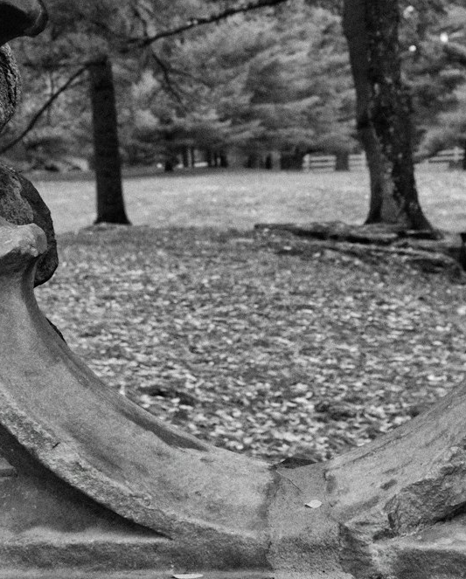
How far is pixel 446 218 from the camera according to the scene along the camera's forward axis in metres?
11.3

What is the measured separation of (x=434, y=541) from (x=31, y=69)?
8118mm

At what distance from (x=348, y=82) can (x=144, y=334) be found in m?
16.8

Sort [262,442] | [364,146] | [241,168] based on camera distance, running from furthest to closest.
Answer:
[241,168]
[364,146]
[262,442]

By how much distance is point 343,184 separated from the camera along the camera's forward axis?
18.0m

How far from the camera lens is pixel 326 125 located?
21.6m

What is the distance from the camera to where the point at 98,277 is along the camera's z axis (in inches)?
282

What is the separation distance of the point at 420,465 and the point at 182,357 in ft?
11.9

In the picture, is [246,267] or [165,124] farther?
[165,124]

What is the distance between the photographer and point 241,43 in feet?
63.2

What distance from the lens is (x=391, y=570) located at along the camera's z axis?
1618 mm

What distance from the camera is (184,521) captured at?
5.41ft

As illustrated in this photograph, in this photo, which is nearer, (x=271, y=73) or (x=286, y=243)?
(x=286, y=243)

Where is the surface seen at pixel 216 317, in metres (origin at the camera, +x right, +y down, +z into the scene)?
(-0.10, 0.17, 6.16)

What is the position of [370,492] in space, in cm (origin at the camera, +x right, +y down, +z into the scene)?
(24, 35, 170)

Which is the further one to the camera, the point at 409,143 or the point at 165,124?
the point at 165,124

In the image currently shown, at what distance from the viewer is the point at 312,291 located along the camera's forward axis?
685 centimetres

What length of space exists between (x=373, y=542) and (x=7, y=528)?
61 cm

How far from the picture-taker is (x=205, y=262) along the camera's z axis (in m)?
7.85

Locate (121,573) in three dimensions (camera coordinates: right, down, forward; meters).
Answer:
(-0.18, 0.46, 1.65)

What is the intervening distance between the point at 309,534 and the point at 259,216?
431 inches

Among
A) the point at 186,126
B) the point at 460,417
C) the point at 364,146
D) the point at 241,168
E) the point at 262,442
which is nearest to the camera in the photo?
the point at 460,417

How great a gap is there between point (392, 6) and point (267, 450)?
5.49 m
